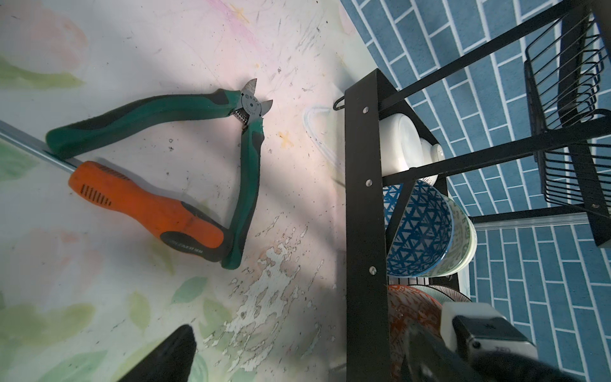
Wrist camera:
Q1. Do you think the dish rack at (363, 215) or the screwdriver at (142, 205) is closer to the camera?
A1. screwdriver

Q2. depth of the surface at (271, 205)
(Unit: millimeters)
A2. 230

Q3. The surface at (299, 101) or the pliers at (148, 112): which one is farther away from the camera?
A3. surface at (299, 101)

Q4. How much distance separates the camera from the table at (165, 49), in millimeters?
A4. 181

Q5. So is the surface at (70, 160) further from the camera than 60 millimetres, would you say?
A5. yes

